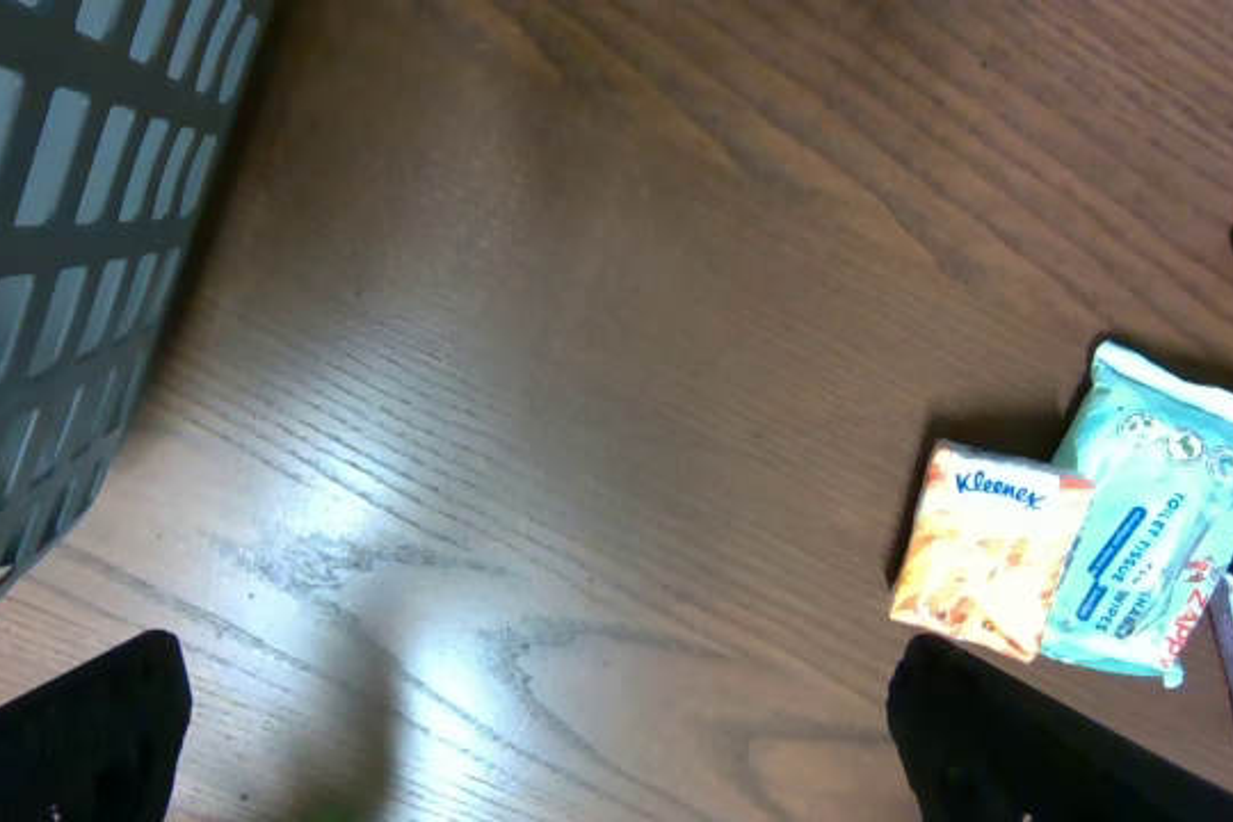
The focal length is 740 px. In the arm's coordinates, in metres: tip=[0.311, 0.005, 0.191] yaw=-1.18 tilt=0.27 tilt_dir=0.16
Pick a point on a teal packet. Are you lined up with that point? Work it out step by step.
Teal packet: at (1161, 441)
Going straight down, the gripper lands at: (500, 395)
Offset right in the image ≈ 0.249 m
Offset up in the image ≈ -0.011 m
Image right, in the arm's axes = (cos(yaw), sin(yaw)) = (cos(-1.18), sin(-1.18)) = (0.381, -0.925)
Image up, in the arm's axes = (-sin(yaw), cos(yaw)) = (0.925, 0.381)
Move = offset right * image right + offset up * image up = 0.249 * (0.381, -0.925) + (-0.011) * (0.925, 0.381) = (0.085, -0.235) m
Target = tip + move = (0.311, 0.005) + (0.085, -0.235) = (0.396, -0.230) m
Distance to move = sqrt(0.085^2 + (-0.235)^2) = 0.250 m
Lined up (within 0.02 m)? 0.250 >= 0.02, so no
